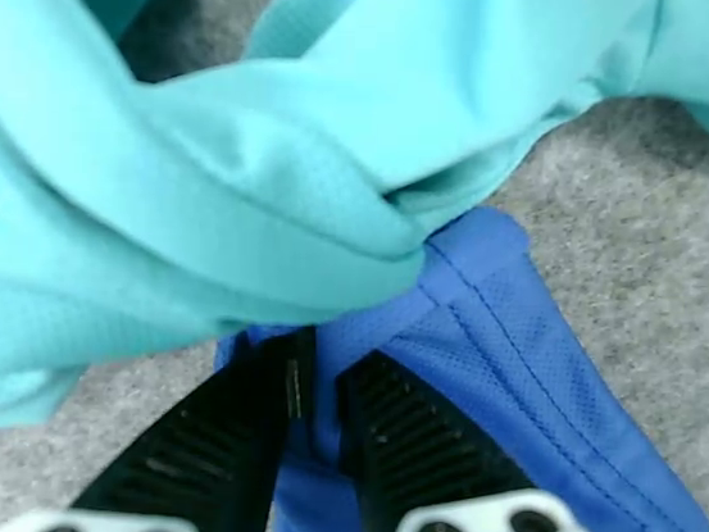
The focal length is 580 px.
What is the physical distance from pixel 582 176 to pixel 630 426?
0.058 meters

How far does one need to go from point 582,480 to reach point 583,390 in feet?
0.067

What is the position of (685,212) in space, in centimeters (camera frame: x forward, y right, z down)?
(11.8, 6.6, -1.1)

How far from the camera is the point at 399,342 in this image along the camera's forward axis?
118mm

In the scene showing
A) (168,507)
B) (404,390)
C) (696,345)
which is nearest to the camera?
(168,507)

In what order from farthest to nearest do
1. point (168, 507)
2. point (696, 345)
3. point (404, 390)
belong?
point (696, 345)
point (404, 390)
point (168, 507)

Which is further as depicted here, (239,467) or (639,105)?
(639,105)

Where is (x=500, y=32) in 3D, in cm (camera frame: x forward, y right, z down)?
(7.0, 1.7, -2.8)

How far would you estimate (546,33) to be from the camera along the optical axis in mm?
71

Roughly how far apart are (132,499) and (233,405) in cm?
2.3

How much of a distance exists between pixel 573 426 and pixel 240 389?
0.071 metres

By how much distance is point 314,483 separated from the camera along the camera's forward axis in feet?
0.415

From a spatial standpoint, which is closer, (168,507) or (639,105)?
(168,507)

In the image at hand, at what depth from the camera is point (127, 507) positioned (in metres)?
0.080

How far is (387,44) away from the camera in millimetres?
69

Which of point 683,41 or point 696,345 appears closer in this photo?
point 683,41

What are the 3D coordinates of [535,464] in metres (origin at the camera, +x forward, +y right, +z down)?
(0.128, 0.039, 0.042)

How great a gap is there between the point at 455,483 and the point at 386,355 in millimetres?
35

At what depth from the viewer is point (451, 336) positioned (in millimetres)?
119

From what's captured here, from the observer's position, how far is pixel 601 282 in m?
0.123

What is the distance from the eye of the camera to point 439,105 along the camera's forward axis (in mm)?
71

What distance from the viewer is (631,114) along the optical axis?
0.109m

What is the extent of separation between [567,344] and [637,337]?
0.059 feet
